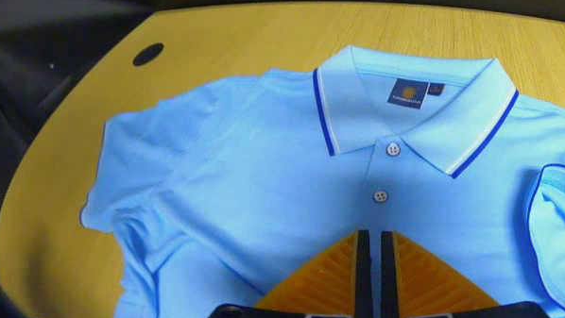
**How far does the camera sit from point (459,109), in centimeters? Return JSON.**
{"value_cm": 19.7}

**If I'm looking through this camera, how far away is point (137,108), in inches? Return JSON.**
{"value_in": 12.3}

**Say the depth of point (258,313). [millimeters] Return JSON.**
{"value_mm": 83}

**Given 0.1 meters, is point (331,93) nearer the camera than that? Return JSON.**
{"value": false}

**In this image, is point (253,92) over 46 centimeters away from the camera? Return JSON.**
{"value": false}

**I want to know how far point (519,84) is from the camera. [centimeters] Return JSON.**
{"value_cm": 19.7}

